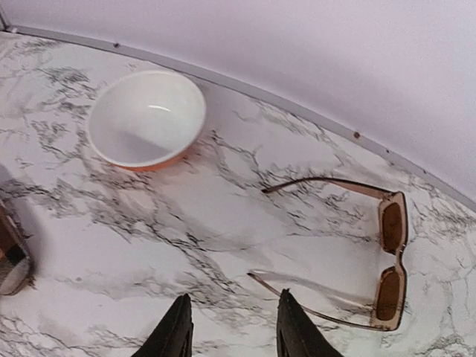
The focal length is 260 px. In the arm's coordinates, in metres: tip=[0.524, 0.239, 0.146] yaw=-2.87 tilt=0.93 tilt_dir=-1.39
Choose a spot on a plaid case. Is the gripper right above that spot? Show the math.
Plaid case: at (15, 259)
Where the gripper would land: (217, 301)
Gap right in the picture: about -0.193 m
Gap up in the picture: about 0.014 m
Picture right, in the arm's axes = (cos(yaw), sin(yaw)) = (cos(-2.87), sin(-2.87)) = (-0.963, -0.268)
Picture up, in the arm's axes = (-sin(yaw), cos(yaw)) = (0.268, -0.963)
Move = gap right * picture right + gap up * picture up = -0.193 * (-0.963, -0.268) + 0.014 * (0.268, -0.963) = (0.190, 0.038) m
New position = tip + move = (0.524, 0.239) + (0.190, 0.038) = (0.714, 0.277) m
Distance to move = sqrt(0.190^2 + 0.038^2) = 0.194 m
Lined up (within 0.02 m)? 0.194 >= 0.02, so no
